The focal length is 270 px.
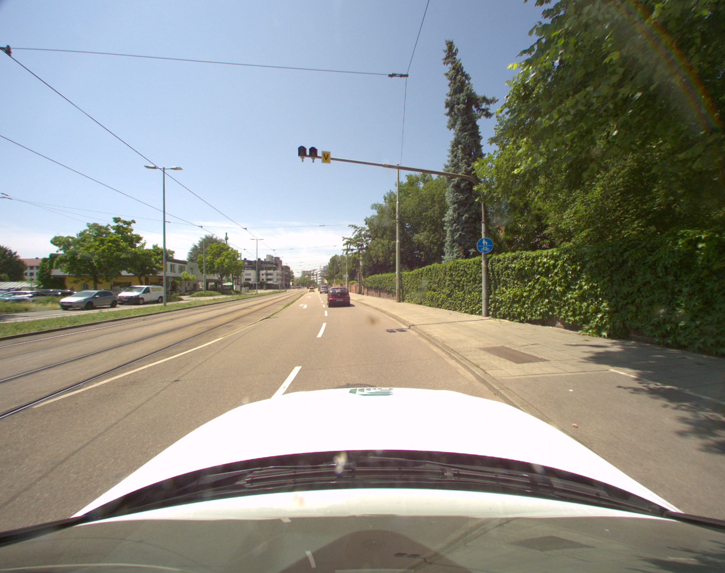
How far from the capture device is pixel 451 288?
44.3 ft

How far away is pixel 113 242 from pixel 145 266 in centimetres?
389

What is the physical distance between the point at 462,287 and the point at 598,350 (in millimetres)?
7308

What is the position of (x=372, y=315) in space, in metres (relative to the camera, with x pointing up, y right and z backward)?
(-1.51, 0.28, -13.65)

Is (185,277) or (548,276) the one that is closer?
(548,276)

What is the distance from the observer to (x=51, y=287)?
1736 inches

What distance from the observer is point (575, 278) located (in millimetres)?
7107

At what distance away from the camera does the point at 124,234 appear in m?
31.8

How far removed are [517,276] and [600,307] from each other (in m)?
2.81

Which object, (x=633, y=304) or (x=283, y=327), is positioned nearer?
(x=633, y=304)

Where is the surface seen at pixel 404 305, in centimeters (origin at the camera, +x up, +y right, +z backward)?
(-135, 239, -1777)

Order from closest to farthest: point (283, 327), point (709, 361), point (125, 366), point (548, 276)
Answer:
point (709, 361) → point (125, 366) → point (548, 276) → point (283, 327)

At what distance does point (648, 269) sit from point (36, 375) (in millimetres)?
11990

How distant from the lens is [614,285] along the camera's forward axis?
6135 mm

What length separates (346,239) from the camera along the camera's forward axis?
42523 millimetres

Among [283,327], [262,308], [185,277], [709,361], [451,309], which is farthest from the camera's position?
[185,277]

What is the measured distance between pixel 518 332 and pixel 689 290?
10.8 feet

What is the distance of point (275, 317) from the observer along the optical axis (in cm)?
1491

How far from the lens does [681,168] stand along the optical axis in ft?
9.54

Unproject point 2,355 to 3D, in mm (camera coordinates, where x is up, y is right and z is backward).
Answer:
(-1674, -8758, -6512)

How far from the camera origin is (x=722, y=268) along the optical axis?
4.59 meters

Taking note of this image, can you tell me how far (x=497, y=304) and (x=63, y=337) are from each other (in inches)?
586

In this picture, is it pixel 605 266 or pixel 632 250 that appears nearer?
pixel 632 250
